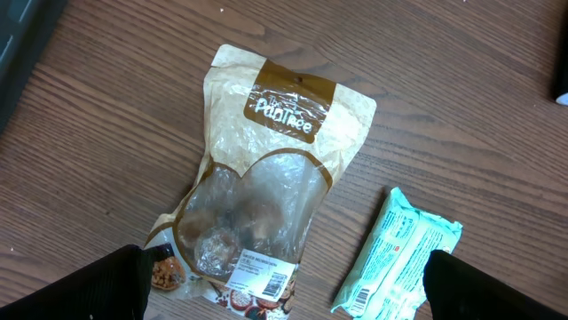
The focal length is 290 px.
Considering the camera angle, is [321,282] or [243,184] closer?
[243,184]

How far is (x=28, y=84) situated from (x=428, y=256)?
389 millimetres

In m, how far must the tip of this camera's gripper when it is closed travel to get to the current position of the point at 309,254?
0.191

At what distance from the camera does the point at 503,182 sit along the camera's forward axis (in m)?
0.291

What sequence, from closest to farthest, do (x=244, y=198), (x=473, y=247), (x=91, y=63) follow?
(x=244, y=198), (x=91, y=63), (x=473, y=247)

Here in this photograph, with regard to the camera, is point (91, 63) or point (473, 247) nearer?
point (91, 63)

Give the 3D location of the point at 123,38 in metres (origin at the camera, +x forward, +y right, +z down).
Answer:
(0.260, -0.147, -0.111)

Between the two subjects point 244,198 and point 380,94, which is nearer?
point 244,198

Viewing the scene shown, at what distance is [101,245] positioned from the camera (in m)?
0.260

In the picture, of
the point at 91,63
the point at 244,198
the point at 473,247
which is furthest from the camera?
the point at 473,247

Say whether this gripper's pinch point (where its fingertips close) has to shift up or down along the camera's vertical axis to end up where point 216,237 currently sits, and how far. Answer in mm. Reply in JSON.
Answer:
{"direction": "down", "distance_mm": 27}

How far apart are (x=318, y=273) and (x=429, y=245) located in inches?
4.12

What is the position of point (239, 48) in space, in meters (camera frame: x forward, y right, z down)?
(0.268, -0.043, -0.104)

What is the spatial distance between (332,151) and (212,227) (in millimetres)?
123

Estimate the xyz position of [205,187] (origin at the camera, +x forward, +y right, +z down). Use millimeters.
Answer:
(234, -65, 22)

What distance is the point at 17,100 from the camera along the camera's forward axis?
0.824 feet

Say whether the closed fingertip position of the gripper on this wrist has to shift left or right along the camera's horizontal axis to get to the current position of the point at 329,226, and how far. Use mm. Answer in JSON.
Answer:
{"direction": "right", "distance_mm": 44}

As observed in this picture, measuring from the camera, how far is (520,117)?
0.291 meters

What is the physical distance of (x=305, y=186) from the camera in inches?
10.03

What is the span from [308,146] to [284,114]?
0.036 metres

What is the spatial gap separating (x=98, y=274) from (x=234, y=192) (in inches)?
6.37

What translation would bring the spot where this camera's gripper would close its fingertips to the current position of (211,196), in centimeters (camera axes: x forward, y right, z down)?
(13.8, -5.8, -0.5)

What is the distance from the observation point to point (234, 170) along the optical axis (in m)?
0.236

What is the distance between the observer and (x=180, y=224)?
23.1 centimetres

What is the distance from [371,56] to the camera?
279 millimetres

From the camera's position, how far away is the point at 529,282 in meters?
0.294

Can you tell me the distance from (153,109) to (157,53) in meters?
0.051
